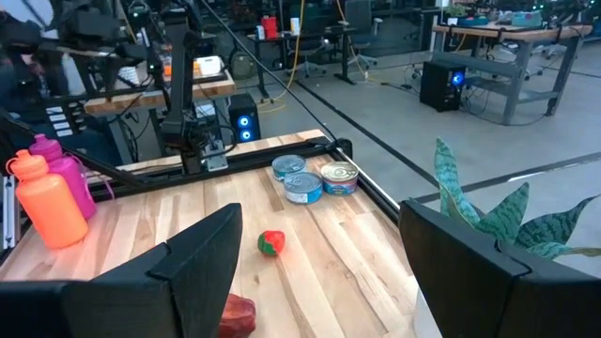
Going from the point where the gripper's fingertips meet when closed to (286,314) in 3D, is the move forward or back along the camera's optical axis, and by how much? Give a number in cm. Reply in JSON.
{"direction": "forward", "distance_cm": 33.0}

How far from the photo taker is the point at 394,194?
215.5 cm

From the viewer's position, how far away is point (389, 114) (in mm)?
3561

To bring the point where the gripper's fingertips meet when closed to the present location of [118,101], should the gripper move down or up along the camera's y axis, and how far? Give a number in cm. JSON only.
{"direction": "up", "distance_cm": 35.7}

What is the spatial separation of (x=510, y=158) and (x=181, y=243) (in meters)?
3.00

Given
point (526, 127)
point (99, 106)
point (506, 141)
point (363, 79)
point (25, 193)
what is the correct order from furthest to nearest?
point (363, 79), point (526, 127), point (506, 141), point (99, 106), point (25, 193)

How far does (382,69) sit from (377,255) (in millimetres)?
5342

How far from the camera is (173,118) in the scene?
2.321ft

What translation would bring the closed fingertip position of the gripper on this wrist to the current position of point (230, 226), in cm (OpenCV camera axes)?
(-3.1, -0.1, -1.9)

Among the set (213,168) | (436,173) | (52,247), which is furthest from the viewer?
(213,168)

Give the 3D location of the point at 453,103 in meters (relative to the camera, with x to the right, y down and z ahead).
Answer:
(1.745, -0.719, 3.457)

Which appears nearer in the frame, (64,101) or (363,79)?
(64,101)

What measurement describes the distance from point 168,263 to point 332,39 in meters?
5.44

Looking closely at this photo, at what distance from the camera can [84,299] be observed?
0.122 ft

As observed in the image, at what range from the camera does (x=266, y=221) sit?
628 mm

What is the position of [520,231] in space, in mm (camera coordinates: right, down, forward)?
(234, 68, 321)

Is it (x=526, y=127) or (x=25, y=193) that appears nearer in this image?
(x=25, y=193)

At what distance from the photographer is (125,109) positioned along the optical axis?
1.59m

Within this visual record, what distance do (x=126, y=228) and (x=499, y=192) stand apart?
226.9 cm

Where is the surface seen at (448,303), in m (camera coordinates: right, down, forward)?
(0.039, 0.036, 0.079)

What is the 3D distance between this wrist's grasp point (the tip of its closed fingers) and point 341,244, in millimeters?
464

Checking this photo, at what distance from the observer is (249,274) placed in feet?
1.67

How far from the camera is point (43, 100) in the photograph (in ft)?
5.07

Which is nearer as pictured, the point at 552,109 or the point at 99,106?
the point at 99,106

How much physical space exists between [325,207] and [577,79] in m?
5.25

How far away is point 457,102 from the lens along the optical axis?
11.369 feet

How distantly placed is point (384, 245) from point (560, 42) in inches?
144.61
